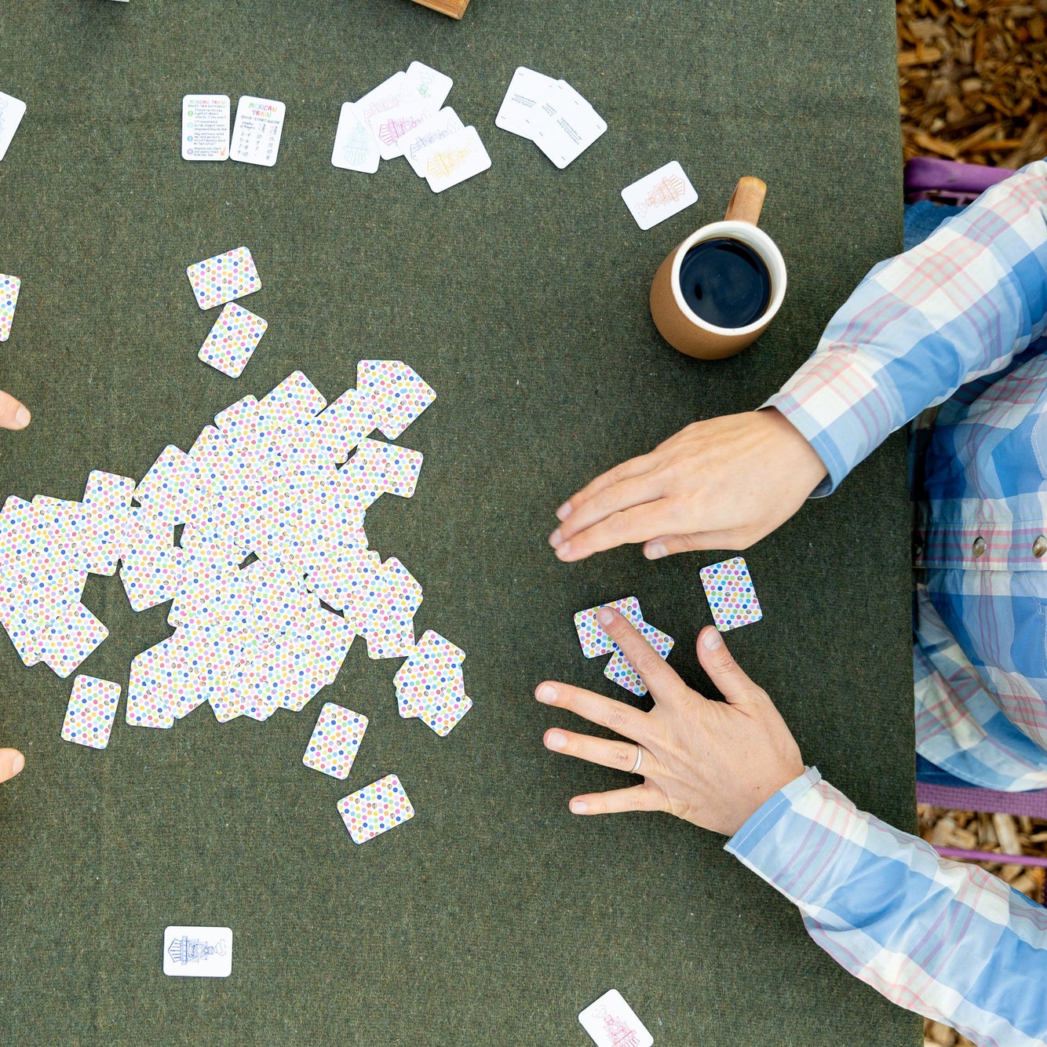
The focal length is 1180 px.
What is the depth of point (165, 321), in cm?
82.8
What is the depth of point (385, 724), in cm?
80.7
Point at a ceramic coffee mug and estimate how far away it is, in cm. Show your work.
Position in the image: (672, 292)
Opposite edges: (683, 352), (763, 182)
Size in pixels = √((763 - 683)² + (352 - 182)²) = 188 px
Physical size ≈ 12.4 cm
Distance = focal length · physical size / size in pixels = 1180 · 12.4 / 188 = 77.8 cm
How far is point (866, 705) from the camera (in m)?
0.820
